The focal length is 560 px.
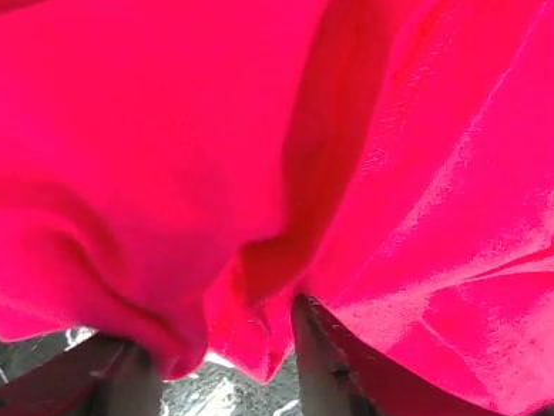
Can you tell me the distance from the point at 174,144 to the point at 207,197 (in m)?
0.014

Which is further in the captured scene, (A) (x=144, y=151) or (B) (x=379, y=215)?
(B) (x=379, y=215)

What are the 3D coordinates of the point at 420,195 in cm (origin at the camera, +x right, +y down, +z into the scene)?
(3.5, -0.3, 13.9)

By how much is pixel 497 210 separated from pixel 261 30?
0.247 feet

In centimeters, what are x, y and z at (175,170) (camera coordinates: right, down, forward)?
(-2.2, -0.8, 12.0)

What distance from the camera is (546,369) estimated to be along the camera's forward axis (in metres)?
0.179

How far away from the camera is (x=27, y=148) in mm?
110

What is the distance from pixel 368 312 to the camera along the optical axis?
0.163 metres

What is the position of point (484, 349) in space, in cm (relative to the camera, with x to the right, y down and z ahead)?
(6.4, 4.4, 17.2)

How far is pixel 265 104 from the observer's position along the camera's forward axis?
12.4 centimetres

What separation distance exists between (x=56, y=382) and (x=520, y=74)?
11.8cm

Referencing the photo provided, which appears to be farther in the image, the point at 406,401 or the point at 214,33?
the point at 214,33

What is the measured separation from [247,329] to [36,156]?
67 millimetres

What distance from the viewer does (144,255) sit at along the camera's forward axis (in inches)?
4.63

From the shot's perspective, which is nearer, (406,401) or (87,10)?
(406,401)

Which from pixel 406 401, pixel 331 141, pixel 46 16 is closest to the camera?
pixel 406 401

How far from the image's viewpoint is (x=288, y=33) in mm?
120

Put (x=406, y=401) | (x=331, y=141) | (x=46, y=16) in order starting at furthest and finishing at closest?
(x=331, y=141)
(x=46, y=16)
(x=406, y=401)

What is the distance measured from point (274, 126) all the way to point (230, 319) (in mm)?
50

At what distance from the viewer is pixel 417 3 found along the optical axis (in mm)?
116

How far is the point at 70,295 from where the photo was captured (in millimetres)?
111

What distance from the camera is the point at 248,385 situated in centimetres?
20.5
